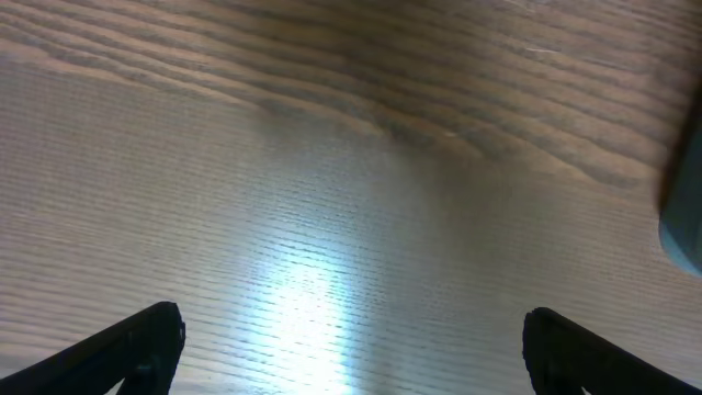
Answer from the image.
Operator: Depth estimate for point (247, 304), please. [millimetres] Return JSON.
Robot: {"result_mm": 233}
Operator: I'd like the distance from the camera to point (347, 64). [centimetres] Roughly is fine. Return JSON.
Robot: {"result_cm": 21}
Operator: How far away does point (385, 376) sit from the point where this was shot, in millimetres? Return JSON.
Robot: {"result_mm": 245}
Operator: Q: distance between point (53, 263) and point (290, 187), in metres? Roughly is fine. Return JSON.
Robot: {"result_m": 0.16}
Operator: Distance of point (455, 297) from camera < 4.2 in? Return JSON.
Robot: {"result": false}
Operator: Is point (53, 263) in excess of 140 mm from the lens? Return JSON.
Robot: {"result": true}
